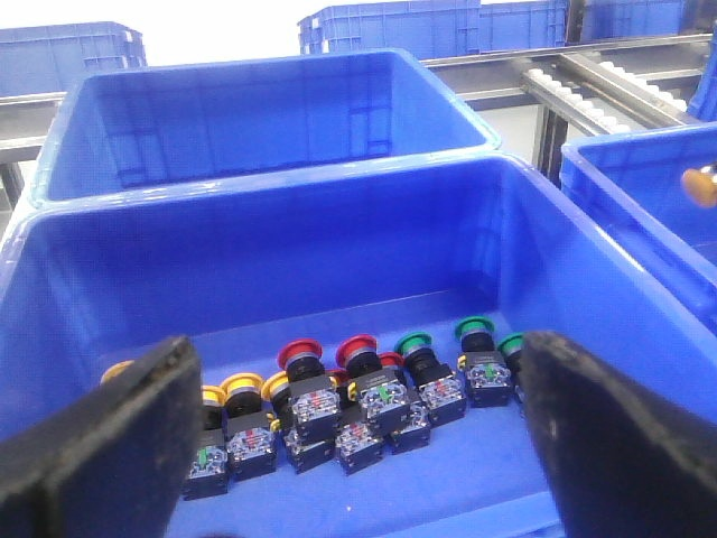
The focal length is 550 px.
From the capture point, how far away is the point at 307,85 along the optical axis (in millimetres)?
753

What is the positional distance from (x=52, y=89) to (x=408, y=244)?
1182 millimetres

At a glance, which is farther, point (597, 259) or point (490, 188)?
point (490, 188)

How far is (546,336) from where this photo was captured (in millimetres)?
97

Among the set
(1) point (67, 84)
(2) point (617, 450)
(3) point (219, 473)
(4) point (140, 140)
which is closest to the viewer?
(2) point (617, 450)

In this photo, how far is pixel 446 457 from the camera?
0.440m

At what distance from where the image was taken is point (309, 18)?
1585mm

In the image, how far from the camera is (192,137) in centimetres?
75.5

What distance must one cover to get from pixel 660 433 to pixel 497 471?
1.304 ft

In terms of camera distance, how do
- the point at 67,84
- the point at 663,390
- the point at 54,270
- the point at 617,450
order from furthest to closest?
the point at 67,84
the point at 54,270
the point at 663,390
the point at 617,450

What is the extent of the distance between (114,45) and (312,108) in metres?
0.823

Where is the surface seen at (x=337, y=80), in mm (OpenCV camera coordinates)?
(-30, -226, 760)

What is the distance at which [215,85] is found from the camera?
28.52 inches

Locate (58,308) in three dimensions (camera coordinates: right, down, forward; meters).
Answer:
(-0.242, 0.052, 0.447)

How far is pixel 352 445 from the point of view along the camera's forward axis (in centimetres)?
41.9

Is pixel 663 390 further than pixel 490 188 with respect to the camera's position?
No

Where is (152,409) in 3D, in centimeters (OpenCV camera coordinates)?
(-3.2, 2.6, 8.7)

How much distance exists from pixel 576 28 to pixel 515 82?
885 millimetres

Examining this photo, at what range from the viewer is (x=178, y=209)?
45.3cm

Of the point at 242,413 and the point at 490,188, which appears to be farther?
the point at 490,188

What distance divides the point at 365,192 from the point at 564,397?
409 mm

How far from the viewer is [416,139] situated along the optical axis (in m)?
0.719

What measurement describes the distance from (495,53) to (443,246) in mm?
835
